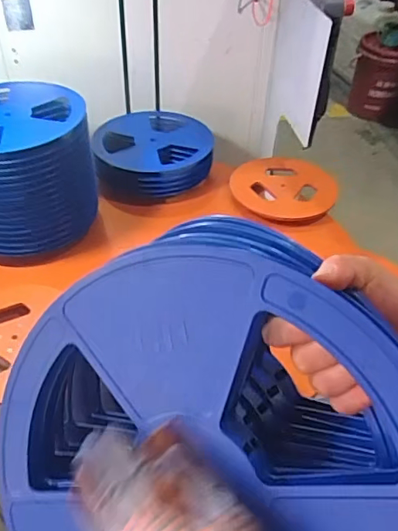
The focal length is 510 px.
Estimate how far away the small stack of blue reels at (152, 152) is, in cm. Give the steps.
Endpoints: (92, 151), (214, 151)
Physical span ≈ 31.1 cm
Apparent span = 214 - 92 = 122 px
Distance from the camera = focal length × physical span / apparent span = 510 × 31.1 / 122 = 130.0 cm
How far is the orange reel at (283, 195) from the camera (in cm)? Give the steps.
Endpoints: (229, 185), (338, 194)
Physical span ≈ 26.9 cm
Apparent span = √((338 - 229)² + (194 - 185)²) = 109 px
Distance from the camera = focal length × physical span / apparent span = 510 × 26.9 / 109 = 125.9 cm
